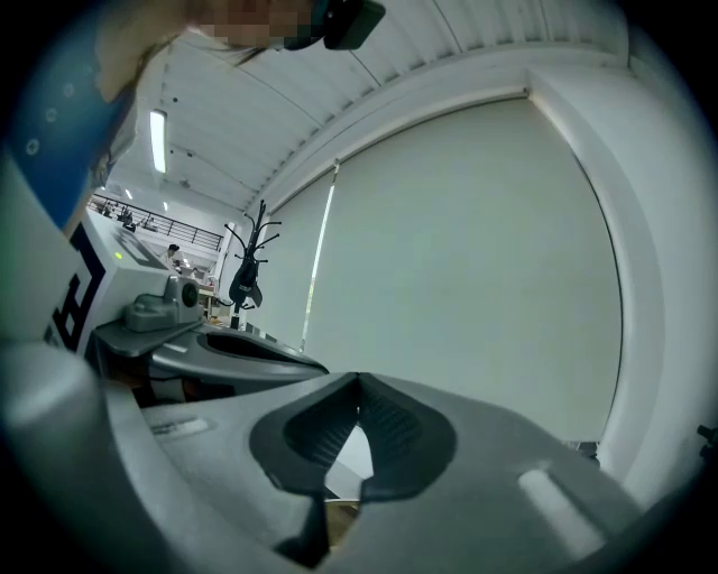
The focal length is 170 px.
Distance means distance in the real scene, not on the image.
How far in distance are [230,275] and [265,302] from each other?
1793mm

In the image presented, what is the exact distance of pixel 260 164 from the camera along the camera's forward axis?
193.4 cm

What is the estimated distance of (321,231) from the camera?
4.764 ft

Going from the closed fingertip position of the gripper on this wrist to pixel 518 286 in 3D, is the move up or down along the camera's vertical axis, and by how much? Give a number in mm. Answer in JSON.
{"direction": "up", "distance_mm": 49}

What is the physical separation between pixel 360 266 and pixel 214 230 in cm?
891.8

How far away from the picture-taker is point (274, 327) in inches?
64.07

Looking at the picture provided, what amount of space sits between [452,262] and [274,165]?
2.649 metres

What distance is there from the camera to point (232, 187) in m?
2.355

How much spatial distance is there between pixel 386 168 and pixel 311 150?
106.0 cm

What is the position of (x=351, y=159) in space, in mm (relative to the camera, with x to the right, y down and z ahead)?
(-92, -1246, 1451)

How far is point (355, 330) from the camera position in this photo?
98.7cm

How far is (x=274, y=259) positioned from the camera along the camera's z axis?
78.86 inches

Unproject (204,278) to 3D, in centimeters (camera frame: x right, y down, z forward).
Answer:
(-633.6, -27.8, 543.0)

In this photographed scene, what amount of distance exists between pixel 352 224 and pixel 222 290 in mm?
3665

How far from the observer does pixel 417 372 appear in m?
0.709

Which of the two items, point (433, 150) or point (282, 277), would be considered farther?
point (282, 277)

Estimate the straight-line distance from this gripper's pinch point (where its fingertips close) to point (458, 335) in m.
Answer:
0.700

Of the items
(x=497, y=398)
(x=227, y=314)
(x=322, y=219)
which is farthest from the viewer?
(x=227, y=314)

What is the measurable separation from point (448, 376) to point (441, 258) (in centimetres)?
53.6

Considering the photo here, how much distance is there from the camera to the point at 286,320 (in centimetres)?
149.5

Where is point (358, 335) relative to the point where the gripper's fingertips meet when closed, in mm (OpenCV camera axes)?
(-8, 241, 856)

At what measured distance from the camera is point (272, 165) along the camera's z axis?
197.6 centimetres

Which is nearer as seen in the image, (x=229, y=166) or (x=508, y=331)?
(x=508, y=331)

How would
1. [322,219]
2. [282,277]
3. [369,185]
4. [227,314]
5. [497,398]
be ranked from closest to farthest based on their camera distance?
[497,398] → [369,185] → [322,219] → [282,277] → [227,314]

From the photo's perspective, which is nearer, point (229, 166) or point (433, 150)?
point (433, 150)

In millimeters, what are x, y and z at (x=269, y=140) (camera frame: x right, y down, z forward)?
(-1126, -1791, 1558)

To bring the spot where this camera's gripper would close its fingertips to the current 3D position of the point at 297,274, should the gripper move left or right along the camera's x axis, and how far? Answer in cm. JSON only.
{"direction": "left", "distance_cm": 58.6}
